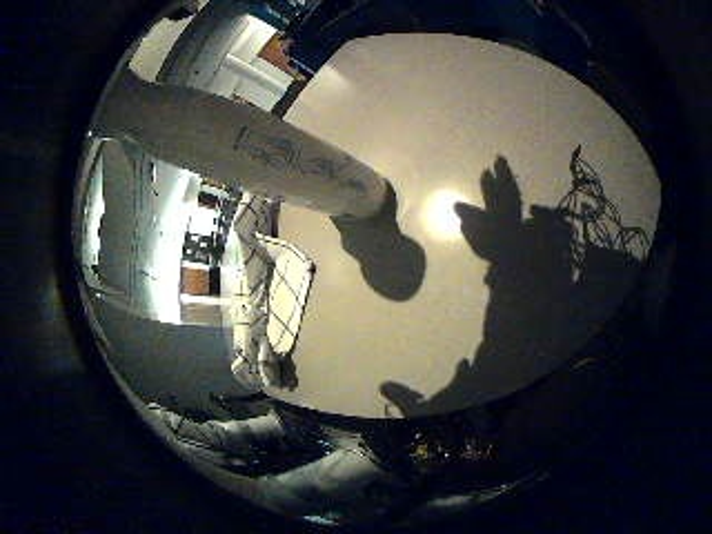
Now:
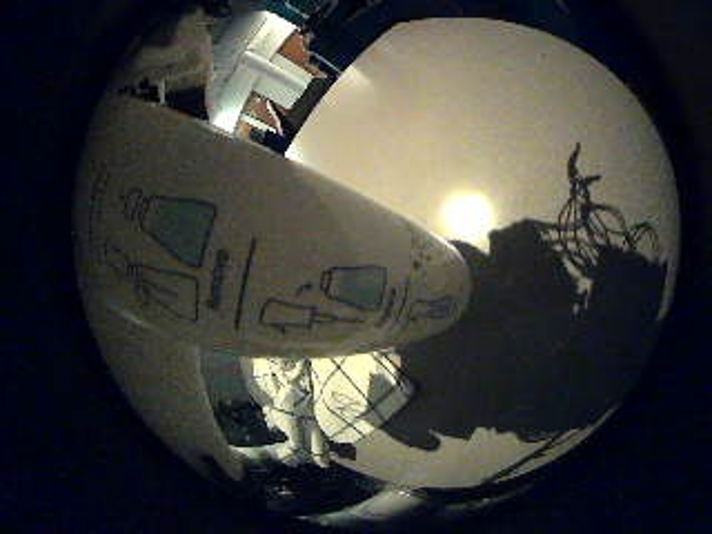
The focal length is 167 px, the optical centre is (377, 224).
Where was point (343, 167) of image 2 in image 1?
hidden
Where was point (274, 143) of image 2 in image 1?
hidden
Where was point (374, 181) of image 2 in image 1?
hidden
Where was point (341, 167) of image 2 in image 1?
hidden
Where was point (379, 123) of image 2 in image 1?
[315, 126]
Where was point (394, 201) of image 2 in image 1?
hidden
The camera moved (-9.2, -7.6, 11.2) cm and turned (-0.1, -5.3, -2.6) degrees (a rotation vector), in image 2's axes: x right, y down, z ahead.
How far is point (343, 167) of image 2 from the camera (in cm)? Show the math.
Match in image 1: hidden, so can't triangulate
Depth: about 22.6 cm
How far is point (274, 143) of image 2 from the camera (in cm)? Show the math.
Match in image 1: hidden, so can't triangulate
Depth: about 135.2 cm
